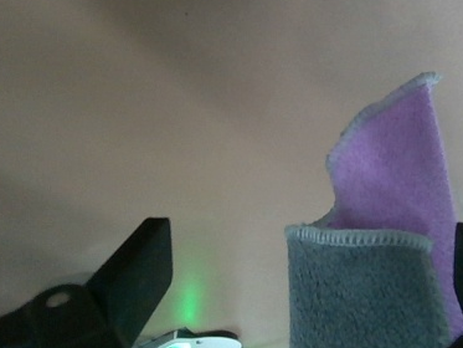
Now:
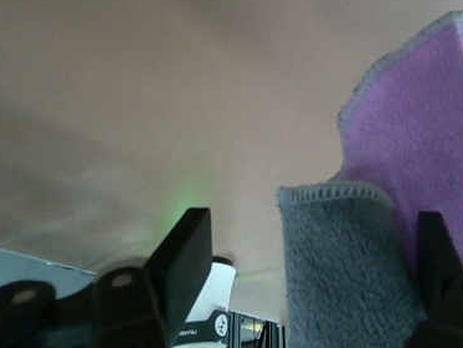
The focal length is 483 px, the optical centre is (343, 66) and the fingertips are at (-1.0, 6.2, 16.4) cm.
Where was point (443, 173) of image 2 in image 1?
[423, 213]
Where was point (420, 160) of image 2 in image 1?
[402, 201]
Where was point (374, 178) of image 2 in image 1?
[360, 216]
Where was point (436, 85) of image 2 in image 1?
[414, 135]
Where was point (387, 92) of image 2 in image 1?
[373, 138]
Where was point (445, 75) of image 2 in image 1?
[420, 127]
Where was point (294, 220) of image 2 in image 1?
[300, 254]
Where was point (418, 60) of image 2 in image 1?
[399, 111]
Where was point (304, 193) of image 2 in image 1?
[308, 231]
